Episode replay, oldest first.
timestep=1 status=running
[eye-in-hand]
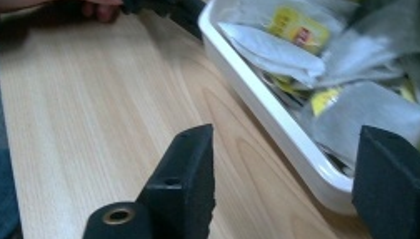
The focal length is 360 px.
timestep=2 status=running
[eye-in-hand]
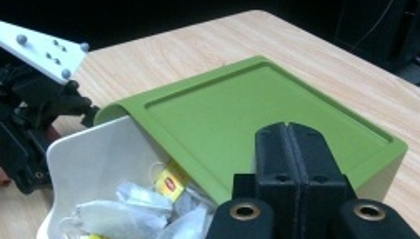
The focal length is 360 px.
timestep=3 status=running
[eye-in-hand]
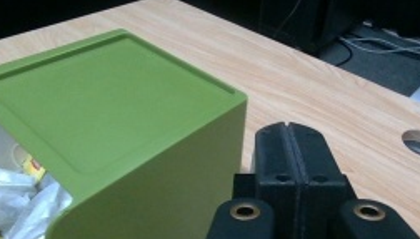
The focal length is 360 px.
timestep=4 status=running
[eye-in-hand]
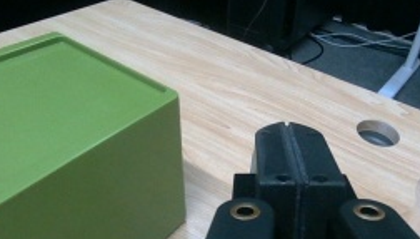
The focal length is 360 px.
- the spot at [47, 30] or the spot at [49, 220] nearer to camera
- The spot at [49, 220]
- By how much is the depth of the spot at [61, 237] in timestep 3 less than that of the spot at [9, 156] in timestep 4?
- 3 cm
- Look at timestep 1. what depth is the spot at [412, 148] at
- 8 cm
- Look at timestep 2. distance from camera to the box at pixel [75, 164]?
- 24 cm
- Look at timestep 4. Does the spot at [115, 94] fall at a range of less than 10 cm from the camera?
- No
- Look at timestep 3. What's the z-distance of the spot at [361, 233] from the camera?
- 6 cm
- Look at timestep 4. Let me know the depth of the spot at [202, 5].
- 167 cm
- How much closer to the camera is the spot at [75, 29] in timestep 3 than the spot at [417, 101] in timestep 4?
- 87 cm
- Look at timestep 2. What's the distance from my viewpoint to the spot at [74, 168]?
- 24 cm
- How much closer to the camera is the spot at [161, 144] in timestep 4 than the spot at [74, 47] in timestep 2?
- 8 cm
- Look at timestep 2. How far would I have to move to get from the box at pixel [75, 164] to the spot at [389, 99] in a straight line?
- 41 cm
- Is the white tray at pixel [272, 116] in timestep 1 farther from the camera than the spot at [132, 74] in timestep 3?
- No
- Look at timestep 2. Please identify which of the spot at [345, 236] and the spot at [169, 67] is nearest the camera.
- The spot at [345, 236]
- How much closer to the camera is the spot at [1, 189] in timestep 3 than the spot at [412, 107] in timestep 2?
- 21 cm
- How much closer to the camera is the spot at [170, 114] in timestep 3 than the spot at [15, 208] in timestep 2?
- 11 cm
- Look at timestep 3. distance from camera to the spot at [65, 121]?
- 21 cm
